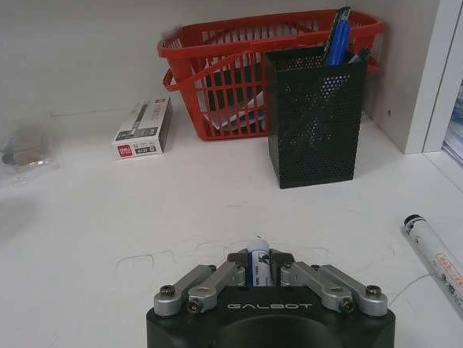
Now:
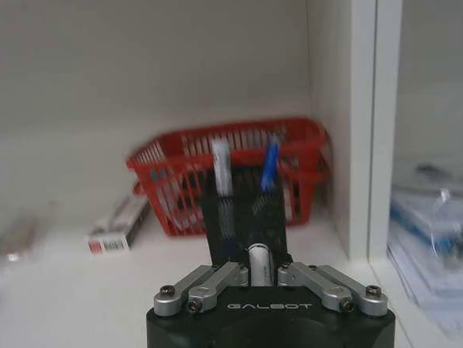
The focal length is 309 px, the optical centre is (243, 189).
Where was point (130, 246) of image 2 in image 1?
[163, 148]
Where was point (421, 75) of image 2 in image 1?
out of view
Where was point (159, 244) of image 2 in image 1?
[193, 147]
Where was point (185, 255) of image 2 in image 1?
[227, 155]
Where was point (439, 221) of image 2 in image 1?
out of view
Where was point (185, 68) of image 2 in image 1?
out of view
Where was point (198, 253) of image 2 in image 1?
[241, 153]
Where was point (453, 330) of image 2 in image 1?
out of view
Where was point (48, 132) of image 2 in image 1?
[41, 27]
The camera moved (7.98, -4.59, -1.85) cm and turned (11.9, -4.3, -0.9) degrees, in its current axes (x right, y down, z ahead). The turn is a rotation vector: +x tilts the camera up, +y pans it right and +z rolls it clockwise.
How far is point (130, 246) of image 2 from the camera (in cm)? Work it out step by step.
In image 1: (163, 148)
Lens distortion: small
With the camera's turn undone = (163, 148) rotated by (-11.9, 4.3, 0.9) degrees = (188, 212)
Parallax in x = 188 - 130 = 58 px
Pixels from centre = 188 - 243 = -55 px
Depth = (focal length · move right - pixels from centre · move ahead) / parallax = (309 · 7.98 - (-55) · (-1.85)) / 58 = (2465.82 - 101.75) / 58 = 2364.07 / 58 = 40.8 cm
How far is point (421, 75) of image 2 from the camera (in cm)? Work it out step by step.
In image 1: out of view, so can't triangulate
Depth by eye ≈ 47.3 cm
